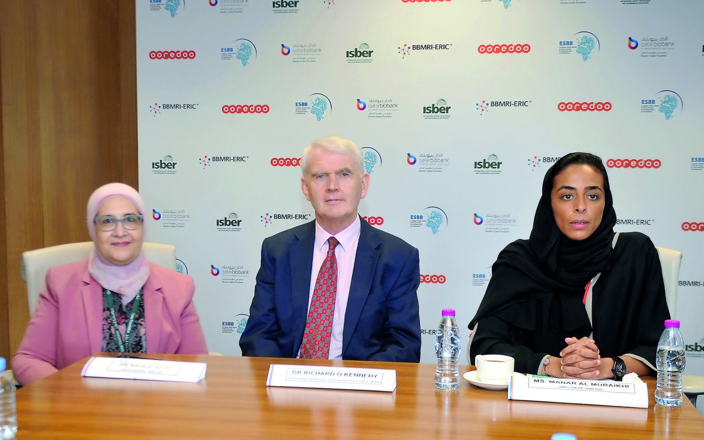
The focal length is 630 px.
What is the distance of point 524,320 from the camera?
2.40m

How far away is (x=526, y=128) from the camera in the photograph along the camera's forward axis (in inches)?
173

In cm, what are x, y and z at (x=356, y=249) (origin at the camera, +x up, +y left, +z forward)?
(-13, -2, 269)

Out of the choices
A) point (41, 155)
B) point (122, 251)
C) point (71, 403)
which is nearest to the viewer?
point (71, 403)

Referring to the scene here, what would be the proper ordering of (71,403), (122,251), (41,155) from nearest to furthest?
1. (71,403)
2. (122,251)
3. (41,155)

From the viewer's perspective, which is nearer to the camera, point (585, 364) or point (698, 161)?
point (585, 364)

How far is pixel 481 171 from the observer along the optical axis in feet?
14.6

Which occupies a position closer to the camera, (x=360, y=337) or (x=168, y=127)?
(x=360, y=337)

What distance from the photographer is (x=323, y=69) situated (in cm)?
458

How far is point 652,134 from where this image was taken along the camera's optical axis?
4.30 meters

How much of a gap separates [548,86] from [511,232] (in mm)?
1039

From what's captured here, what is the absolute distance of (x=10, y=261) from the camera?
3943 millimetres

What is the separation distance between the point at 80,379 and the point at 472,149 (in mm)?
3208

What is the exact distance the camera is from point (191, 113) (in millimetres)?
4750

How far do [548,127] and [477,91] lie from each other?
549mm

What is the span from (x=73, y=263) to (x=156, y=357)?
2.19ft

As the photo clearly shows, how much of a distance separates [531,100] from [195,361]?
3.16m

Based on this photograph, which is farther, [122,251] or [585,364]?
[122,251]

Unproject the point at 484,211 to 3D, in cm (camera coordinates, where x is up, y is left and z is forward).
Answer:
(6, -94, 448)

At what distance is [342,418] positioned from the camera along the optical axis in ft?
5.18

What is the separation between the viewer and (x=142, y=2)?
471 centimetres

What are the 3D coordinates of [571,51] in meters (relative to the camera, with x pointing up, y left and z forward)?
(1.16, -1.50, 4.33)

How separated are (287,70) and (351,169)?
2159mm
